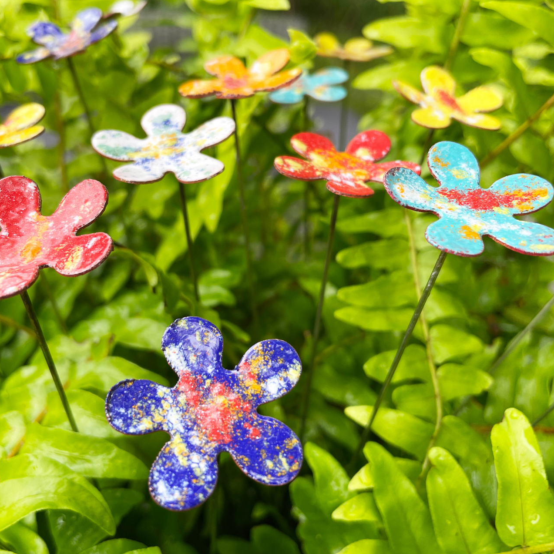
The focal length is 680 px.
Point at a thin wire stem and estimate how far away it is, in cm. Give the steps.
Location: (319, 319)
Edge pixels: (302, 438), (338, 194)
Size in the image = √((338 − 302)² + (438 − 194)²) = 247 px
Real size ≈ 9.0 cm
Depth = focal length × real size / size in the image = 680 × 9.0 / 247 = 24.8 cm
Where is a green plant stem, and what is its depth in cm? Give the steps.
Location: (427, 344)
Edge pixels: (408, 210), (424, 476)
Size in the image = √((424 − 408)² + (476 − 210)²) = 266 px
Real size ≈ 10.6 cm
Depth = focal length × real size / size in the image = 680 × 10.6 / 266 = 27.1 cm
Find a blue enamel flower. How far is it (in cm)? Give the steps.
Location: (209, 413)
Edge pixels: (121, 432), (298, 377)
Size in the image = √((298 − 121)² + (432 − 377)²) = 185 px
Real size ≈ 5.0 cm
Depth = focal length × real size / size in the image = 680 × 5.0 / 185 = 18.4 cm
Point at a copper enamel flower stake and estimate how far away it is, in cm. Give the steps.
Location: (339, 183)
Edge pixels: (301, 438), (359, 133)
Size in the image = √((359 − 301)² + (438 − 133)²) = 310 px
Real size ≈ 10.3 cm
Depth = focal length × real size / size in the image = 680 × 10.3 / 310 = 22.6 cm
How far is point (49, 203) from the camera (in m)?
0.339
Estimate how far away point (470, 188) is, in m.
0.203
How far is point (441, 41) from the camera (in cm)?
32.2
